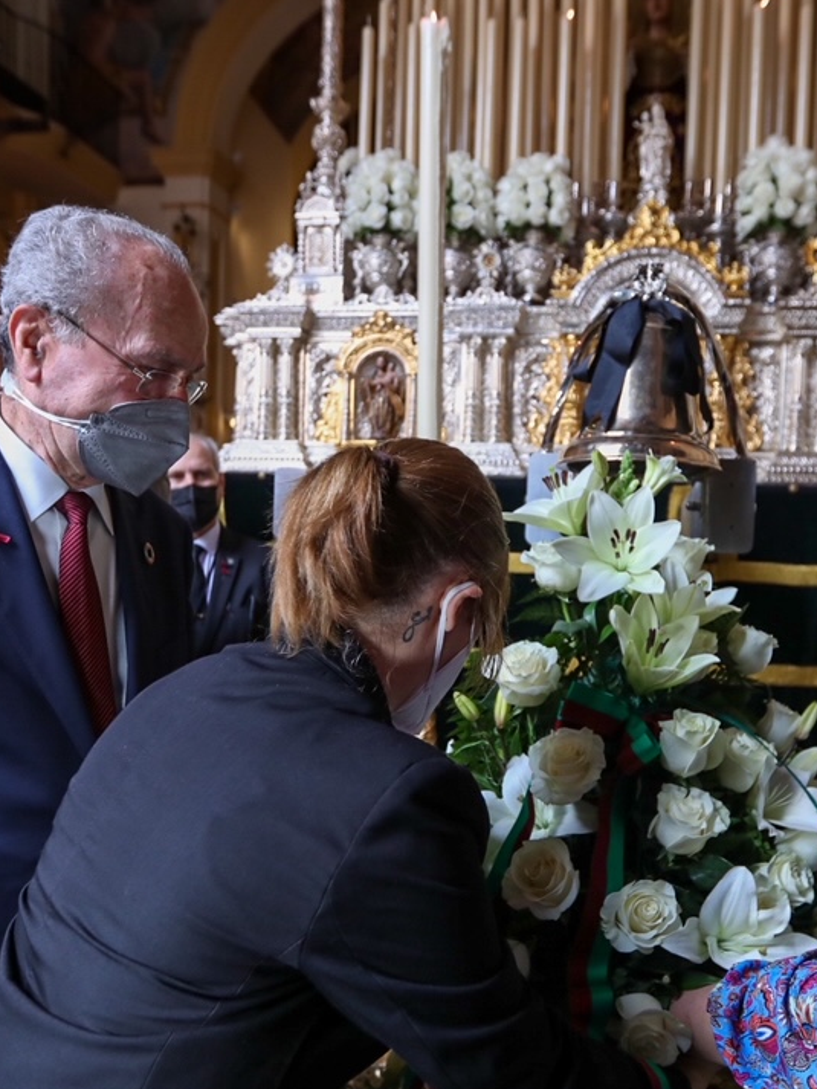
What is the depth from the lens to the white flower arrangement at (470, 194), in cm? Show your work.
Edge pixels: (468, 153), (471, 236)
Actual size across the view ~ 34.7 cm
Size in the image = sqrt((471 - 468)**2 + (236 - 153)**2) = 83 px
Focal length ~ 1070 px
Depth = focal length * actual size / size in the image = 1070 * 34.7 / 83 = 447.3 cm
